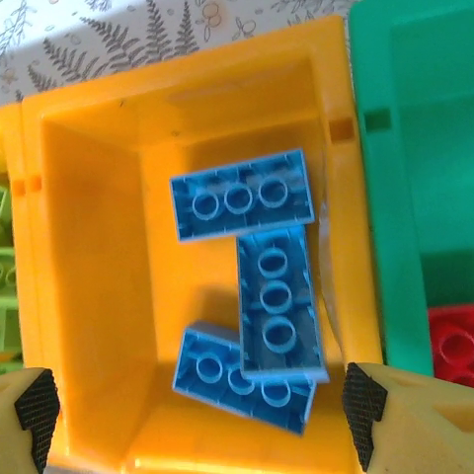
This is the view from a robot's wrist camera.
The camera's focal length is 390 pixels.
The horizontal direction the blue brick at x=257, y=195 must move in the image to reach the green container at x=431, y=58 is right.
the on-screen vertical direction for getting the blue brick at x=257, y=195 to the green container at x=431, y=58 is up
